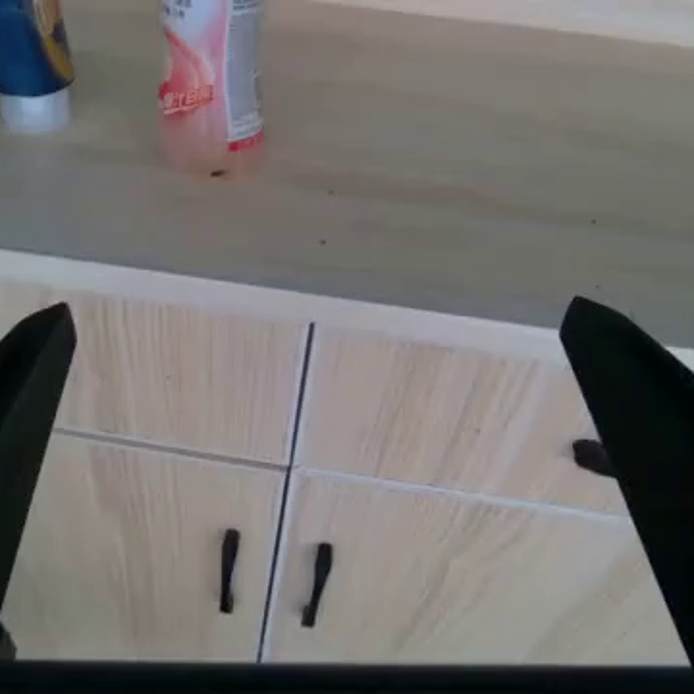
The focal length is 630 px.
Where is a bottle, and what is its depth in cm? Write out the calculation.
Location: (216, 137)
Edge pixels: (160, 88), (259, 88)
Apparent size = 259 − 160 = 99 px
True size ≈ 5.6 cm
Depth = focal length × true size / apparent size = 630 × 5.6 / 99 = 35.6 cm
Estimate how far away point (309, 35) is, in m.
0.560
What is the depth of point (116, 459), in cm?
44.7
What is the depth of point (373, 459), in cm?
42.7
